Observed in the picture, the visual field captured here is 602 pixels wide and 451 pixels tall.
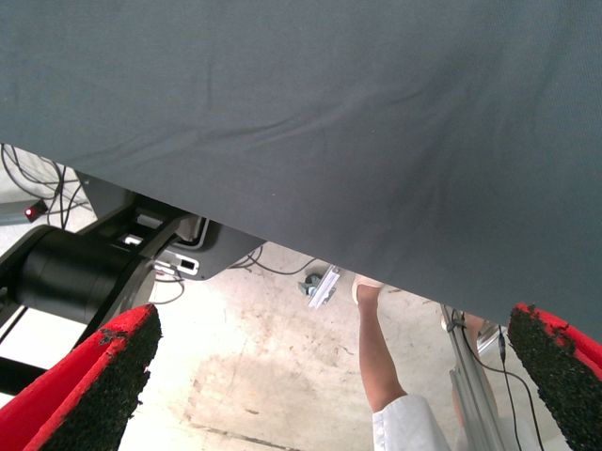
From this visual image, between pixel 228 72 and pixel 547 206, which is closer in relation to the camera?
pixel 228 72

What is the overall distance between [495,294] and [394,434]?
61.9cm

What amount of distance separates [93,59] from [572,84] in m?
0.277

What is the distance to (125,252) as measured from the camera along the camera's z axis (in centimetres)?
56.2

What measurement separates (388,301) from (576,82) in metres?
1.366

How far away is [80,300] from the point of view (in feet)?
1.667

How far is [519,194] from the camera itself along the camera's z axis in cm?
23.9

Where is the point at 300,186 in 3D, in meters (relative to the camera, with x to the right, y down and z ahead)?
(-0.002, -0.031, 0.252)

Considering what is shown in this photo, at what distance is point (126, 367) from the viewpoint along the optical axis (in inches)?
3.04

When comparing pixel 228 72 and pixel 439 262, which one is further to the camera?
pixel 439 262

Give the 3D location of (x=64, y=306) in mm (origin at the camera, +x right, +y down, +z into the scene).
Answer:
(-341, 107, 512)

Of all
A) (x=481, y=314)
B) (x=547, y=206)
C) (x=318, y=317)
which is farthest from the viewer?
(x=318, y=317)

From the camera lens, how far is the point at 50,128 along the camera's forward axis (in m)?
0.242

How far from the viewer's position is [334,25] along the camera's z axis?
0.195m

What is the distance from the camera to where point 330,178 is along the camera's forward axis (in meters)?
0.246

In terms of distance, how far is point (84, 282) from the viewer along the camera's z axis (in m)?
0.510

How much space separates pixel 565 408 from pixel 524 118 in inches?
7.35

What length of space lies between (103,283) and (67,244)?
0.273 ft

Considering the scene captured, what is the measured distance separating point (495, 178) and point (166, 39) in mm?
218

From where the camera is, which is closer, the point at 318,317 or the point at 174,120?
the point at 174,120

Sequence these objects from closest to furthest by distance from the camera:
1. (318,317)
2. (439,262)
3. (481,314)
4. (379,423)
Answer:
(439,262) < (481,314) < (379,423) < (318,317)

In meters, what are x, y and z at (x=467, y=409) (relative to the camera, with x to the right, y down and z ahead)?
(0.478, 0.516, 1.043)

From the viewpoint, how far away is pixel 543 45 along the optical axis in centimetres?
19.0
